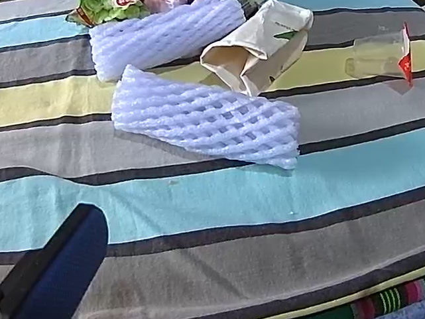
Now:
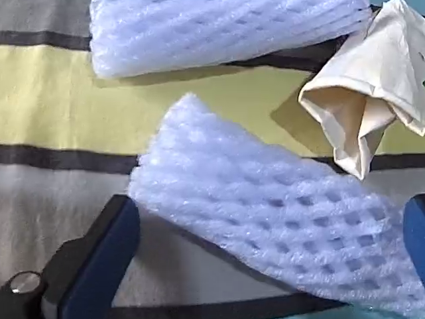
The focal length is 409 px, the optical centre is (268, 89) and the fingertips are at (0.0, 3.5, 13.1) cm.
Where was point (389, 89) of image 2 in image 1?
[241, 40]
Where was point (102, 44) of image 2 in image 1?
[98, 63]
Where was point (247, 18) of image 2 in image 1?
[168, 32]
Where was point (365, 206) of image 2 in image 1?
[222, 96]
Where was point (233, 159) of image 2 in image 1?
[149, 86]
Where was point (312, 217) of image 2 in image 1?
[194, 107]
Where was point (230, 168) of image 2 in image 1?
[148, 90]
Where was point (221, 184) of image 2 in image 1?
[144, 99]
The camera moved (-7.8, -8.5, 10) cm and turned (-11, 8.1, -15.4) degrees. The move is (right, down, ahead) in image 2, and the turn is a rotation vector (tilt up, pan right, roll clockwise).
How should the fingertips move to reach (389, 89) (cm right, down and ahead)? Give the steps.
In image 1: (241, 40)
Lens distortion: small
Corrected for the turn = (241, 40) rotated by (11, -8.1, 15.4) degrees = (206, -57)
Disparity in x = 206 − 389 = -183 px
Pixels from centre = 206 − 268 = -62 px
Depth = (focal length × move right − pixels from centre × move ahead) / disparity = (409 × (-7.8) − (-62) × 10) / (-183) = (-3190.2 − (-620)) / (-183) = -2570.2 / (-183) = 14.0 cm
Right of the camera ≈ 4.3 cm
Down from the camera ≈ 0.0 cm
Offset = (right, down, depth) − fingertips = (4.3, 0.0, 14.0) − (0.0, 3.5, 13.1) = (4.3, -3.5, 0.9) cm
Between the fingers? no
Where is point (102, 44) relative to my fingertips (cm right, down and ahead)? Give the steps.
In image 1: (98, 63)
Lens distortion: noticeable, but triangulation still works here
Corrected for the turn = (98, 63) rotated by (11, -8.1, 15.4) degrees = (43, -81)
Disparity in y = -81 − 44 = -125 px
Pixels from centre = -81 − 89 = -170 px
Depth = (focal length × move down − pixels from centre × move ahead) / disparity = (409 × (-8.5) − (-170) × 10) / (-125) = (-3476.5 − (-1700)) / (-125) = -1776.5 / (-125) = 14.2 cm
Right of the camera ≈ -6.2 cm
Down from the camera ≈ -1.6 cm
Offset = (right, down, depth) − fingertips = (-6.2, -1.6, 14.2) − (0.0, 3.5, 13.1) = (-6.2, -5.1, 1.1) cm
Between the fingers? no
